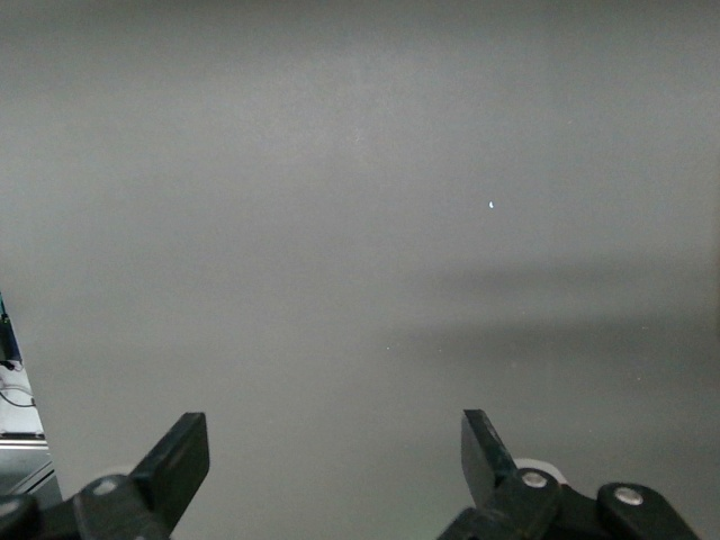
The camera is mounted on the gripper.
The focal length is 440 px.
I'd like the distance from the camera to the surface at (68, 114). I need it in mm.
561 millimetres.
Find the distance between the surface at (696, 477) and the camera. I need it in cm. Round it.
53 centimetres.
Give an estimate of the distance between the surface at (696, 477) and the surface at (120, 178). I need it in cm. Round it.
82 centimetres.
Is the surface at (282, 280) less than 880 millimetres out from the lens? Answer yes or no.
Yes.
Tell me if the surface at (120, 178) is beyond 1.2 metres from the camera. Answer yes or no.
No.
